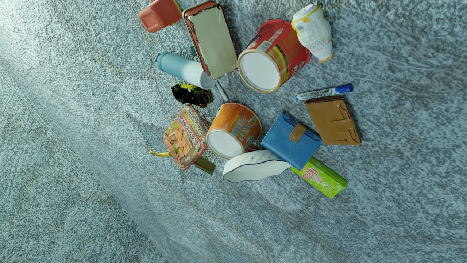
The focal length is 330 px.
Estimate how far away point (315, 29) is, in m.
0.62
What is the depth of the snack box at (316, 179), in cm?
96.7
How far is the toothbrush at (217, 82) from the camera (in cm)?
96.5
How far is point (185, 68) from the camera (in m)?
0.92
